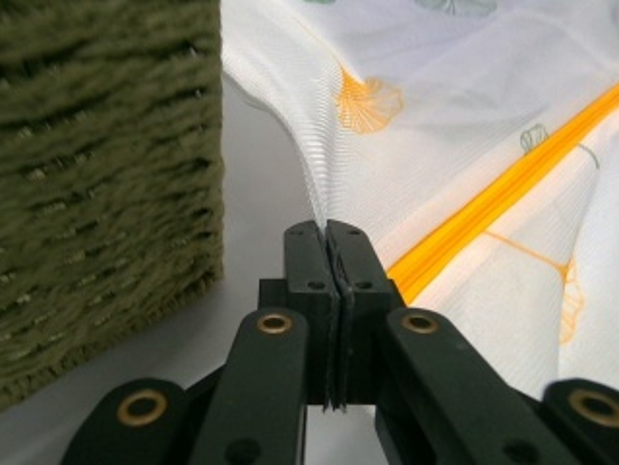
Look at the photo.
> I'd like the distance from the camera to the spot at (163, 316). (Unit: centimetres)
13.7 centimetres.
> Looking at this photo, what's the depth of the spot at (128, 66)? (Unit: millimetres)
72 millimetres.
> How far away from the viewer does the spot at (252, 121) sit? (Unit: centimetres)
20.7 centimetres.
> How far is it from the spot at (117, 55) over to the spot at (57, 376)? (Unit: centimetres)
9.9 centimetres.
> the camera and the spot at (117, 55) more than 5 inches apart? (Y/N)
N.
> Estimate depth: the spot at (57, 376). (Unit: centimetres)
11.9 centimetres.
